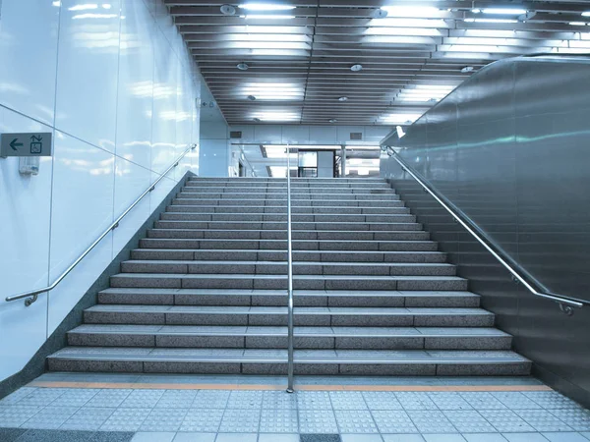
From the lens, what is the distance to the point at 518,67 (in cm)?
337

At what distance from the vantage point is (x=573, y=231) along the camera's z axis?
107 inches

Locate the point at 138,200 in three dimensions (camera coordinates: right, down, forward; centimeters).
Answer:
(-210, -27, 485)

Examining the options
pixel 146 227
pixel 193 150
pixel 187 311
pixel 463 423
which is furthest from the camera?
pixel 193 150

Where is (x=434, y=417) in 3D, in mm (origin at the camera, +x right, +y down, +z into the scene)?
(961, 1361, 2504)

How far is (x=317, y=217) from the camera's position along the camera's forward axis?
19.1 feet

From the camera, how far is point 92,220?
3.82 m

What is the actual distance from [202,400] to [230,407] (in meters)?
0.24

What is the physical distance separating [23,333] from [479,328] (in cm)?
405

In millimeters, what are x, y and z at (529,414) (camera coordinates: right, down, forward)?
(1646, 1363, 2545)

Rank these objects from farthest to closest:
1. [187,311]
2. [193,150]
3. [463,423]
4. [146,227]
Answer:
1. [193,150]
2. [146,227]
3. [187,311]
4. [463,423]

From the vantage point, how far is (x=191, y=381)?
2.95 meters

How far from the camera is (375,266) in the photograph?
4.45 metres

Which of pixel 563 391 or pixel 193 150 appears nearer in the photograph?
pixel 563 391

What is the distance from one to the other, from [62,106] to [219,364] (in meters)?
2.68

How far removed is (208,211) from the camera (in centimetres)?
608

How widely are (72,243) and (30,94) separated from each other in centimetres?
135

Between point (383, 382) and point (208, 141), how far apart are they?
1223 centimetres

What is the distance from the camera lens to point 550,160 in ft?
9.66

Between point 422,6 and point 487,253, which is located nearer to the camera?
point 487,253

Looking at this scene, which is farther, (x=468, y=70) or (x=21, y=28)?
(x=468, y=70)

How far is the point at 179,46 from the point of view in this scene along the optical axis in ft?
22.5

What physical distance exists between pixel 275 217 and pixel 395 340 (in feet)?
9.62
